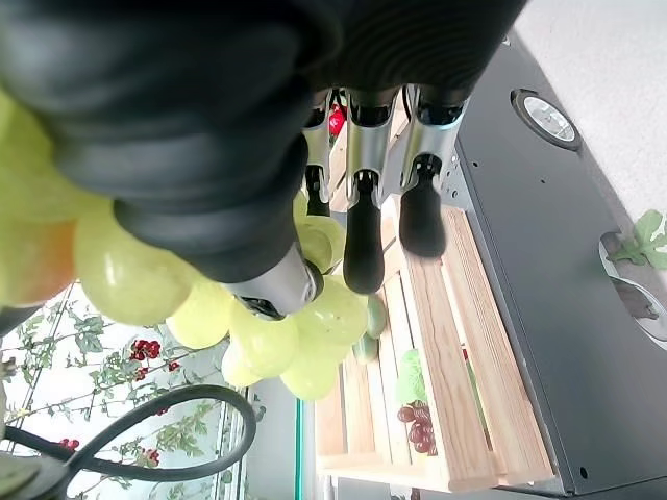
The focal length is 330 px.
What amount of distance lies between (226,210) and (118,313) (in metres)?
0.065

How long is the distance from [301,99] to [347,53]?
18 millimetres

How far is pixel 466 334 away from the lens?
41.6cm

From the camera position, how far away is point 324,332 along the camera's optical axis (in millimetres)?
139

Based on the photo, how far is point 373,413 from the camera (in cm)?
61.4

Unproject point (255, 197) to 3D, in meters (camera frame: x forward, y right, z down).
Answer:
(0.063, -0.012, -0.013)

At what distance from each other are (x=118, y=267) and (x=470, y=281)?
46.6cm

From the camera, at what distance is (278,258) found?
0.081m

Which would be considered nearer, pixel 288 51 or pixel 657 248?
pixel 288 51

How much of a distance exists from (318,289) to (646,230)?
916mm

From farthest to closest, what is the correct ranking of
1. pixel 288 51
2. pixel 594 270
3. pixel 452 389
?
pixel 594 270 → pixel 452 389 → pixel 288 51

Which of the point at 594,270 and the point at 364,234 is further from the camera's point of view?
the point at 594,270

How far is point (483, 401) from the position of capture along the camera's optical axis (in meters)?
0.374

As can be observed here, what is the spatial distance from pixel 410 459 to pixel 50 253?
0.528 meters

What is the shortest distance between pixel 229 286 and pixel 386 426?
1.879 ft

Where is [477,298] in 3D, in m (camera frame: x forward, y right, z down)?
(0.459, 0.223, 0.046)

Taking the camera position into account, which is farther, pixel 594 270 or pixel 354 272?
pixel 594 270

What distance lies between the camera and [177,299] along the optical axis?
0.109m

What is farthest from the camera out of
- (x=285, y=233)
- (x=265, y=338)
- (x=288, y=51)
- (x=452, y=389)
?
(x=452, y=389)

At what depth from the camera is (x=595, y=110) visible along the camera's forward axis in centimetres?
84.8

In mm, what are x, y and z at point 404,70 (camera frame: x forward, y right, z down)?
(77, 20, -45)

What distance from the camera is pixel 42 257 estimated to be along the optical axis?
0.286 feet

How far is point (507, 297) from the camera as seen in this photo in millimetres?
460
